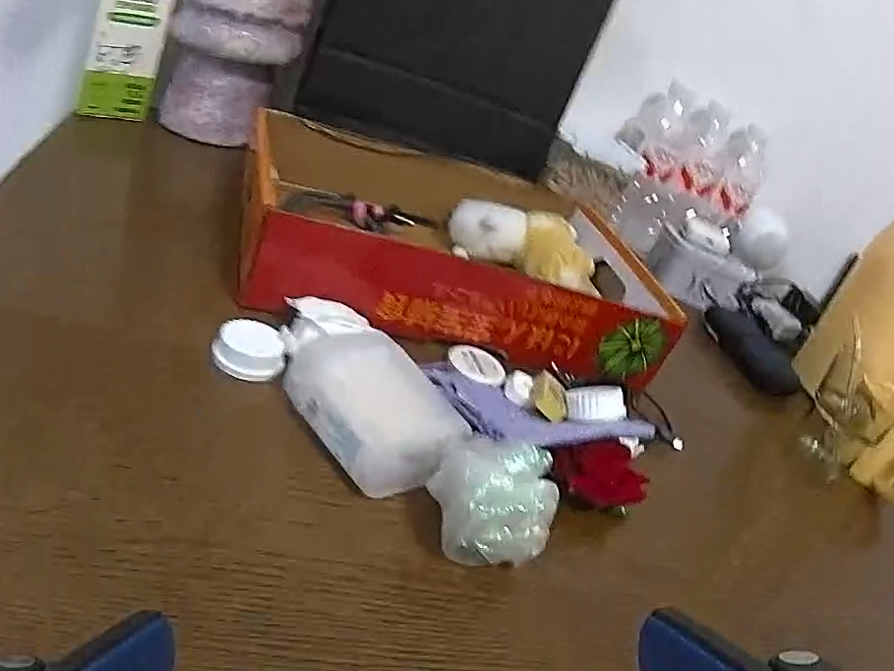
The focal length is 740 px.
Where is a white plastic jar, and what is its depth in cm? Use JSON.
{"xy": [371, 407], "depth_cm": 35.6}
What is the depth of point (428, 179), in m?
0.637
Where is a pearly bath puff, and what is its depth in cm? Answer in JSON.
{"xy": [499, 503], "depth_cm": 32.8}
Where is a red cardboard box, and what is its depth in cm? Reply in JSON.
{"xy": [415, 279], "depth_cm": 45.4}
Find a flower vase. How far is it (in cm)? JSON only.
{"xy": [243, 24], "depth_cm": 57.6}
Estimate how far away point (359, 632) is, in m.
0.298
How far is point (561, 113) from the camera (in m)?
0.665
